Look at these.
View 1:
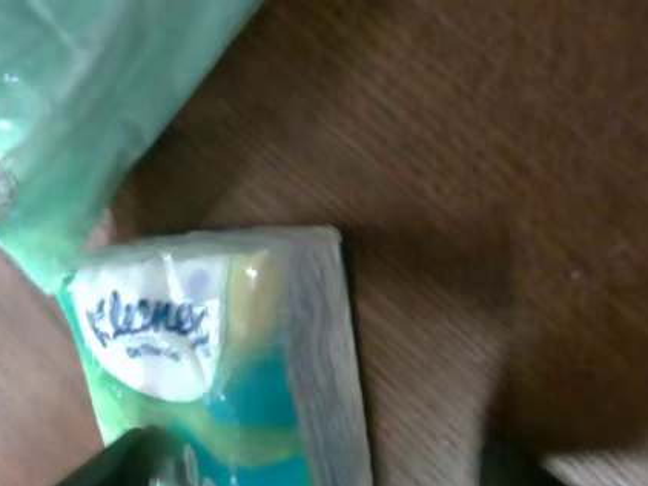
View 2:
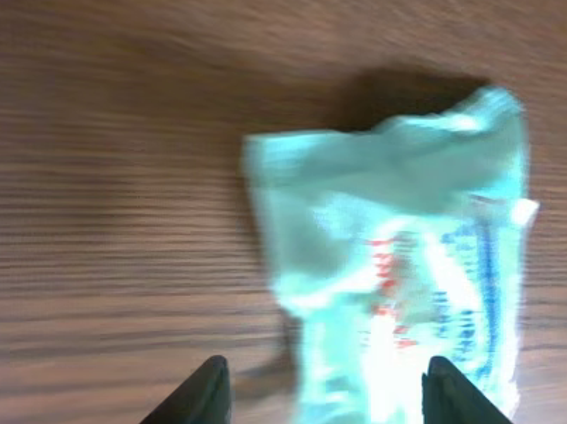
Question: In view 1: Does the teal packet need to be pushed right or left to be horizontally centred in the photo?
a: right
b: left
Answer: a

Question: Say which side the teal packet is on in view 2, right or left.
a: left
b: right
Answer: b

